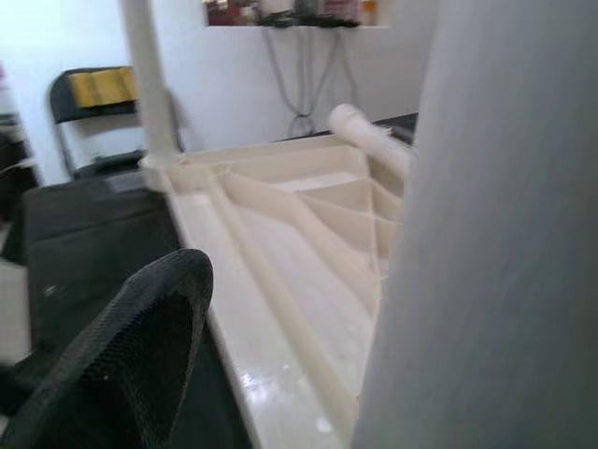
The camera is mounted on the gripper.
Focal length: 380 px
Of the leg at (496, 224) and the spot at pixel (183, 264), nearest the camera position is the leg at (496, 224).
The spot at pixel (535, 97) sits 6.2 centimeters from the camera.
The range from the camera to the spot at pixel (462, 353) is 5.3 centimeters.
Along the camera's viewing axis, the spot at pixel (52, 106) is 91.2 centimeters out.
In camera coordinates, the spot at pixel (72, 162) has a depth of 99.5 centimeters.
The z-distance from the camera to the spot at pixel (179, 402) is 7.4 centimeters.
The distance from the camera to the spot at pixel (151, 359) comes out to 6.7 centimeters.
